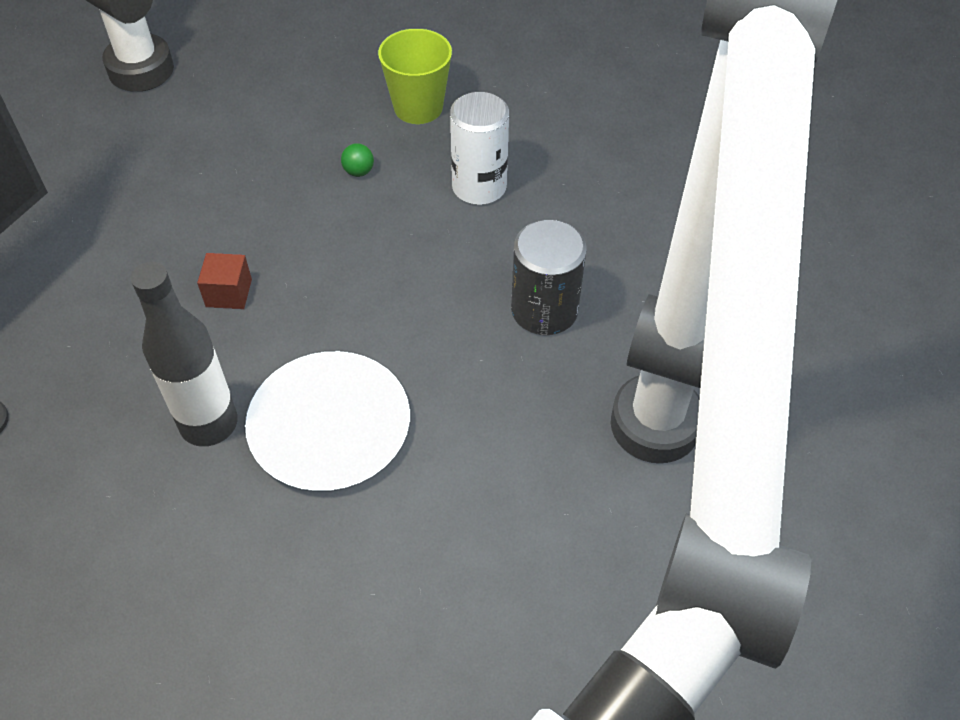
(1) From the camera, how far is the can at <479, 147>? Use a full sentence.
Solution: The z-distance from the camera to the can at <479, 147> is 113.4 cm.
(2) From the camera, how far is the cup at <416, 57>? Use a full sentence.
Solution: The z-distance from the camera to the cup at <416, 57> is 129.2 cm.
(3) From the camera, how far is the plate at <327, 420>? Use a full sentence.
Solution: The z-distance from the camera to the plate at <327, 420> is 103.3 cm.
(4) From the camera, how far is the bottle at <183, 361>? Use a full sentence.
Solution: The z-distance from the camera to the bottle at <183, 361> is 90.6 cm.
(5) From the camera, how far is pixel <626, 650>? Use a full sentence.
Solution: The z-distance from the camera to pixel <626, 650> is 58.3 cm.
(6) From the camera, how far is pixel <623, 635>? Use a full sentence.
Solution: The z-distance from the camera to pixel <623, 635> is 90.8 cm.
